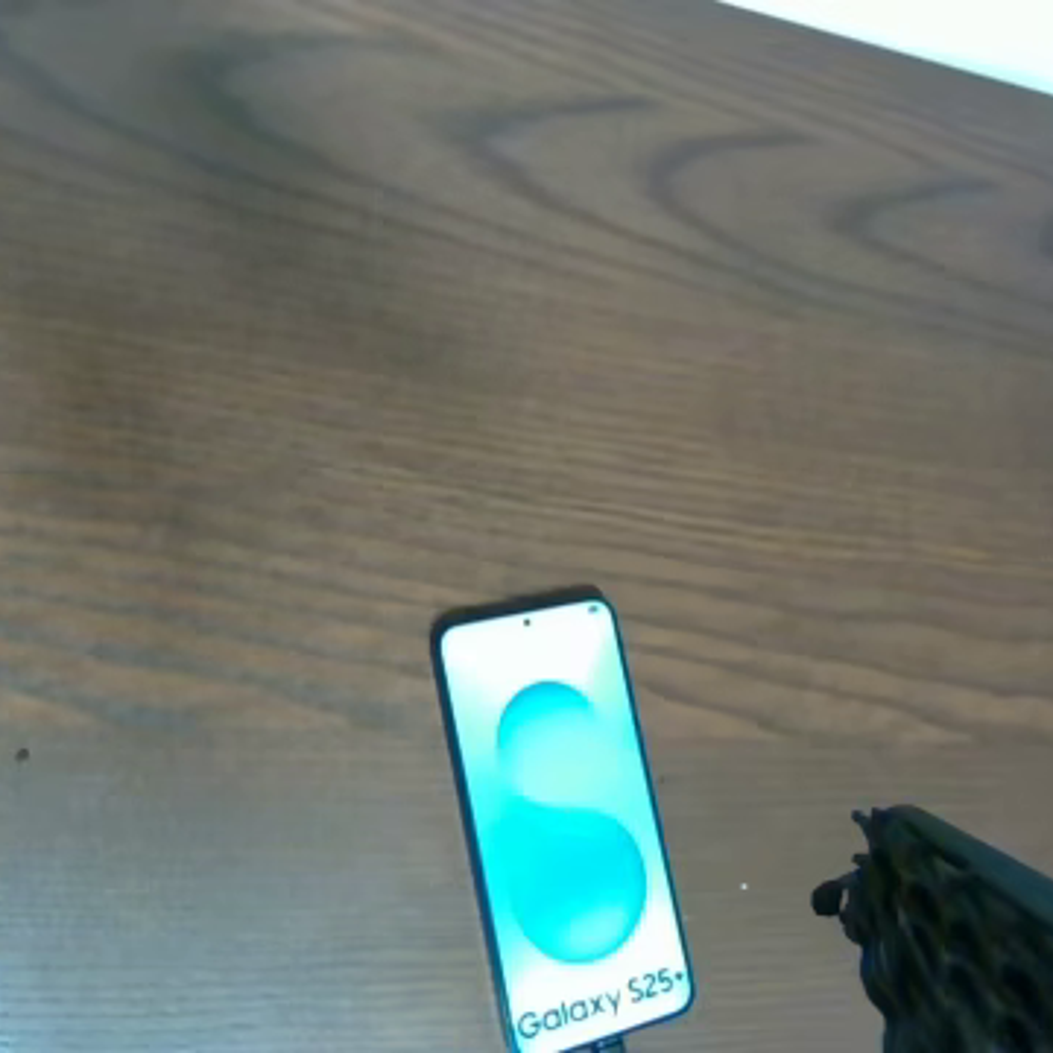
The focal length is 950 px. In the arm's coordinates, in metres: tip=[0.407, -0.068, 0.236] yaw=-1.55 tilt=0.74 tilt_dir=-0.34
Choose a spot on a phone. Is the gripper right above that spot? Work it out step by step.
Phone: at (580, 919)
Where the gripper would land: (162, 780)
Offset right in the image ≈ 0.150 m
Offset up in the image ≈ -0.049 m
Image right, in the arm's axes = (cos(yaw), sin(yaw)) = (cos(-1.55), sin(-1.55)) = (0.021, -1.000)
Image up, in the arm's axes = (-sin(yaw), cos(yaw)) = (1.000, 0.021)
Move = offset right × image right + offset up × image up = 0.150 × (0.021, -1.000) + (-0.049) × (1.000, 0.021) = (-0.046, -0.151) m
Target = tip + move = (0.407, -0.068) + (-0.046, -0.151) = (0.361, -0.219) m
Distance to move = √((-0.046)² + (-0.151)²) = 0.158 m
Lined up (within 0.02 m)? 0.158 ≥ 0.02, so no
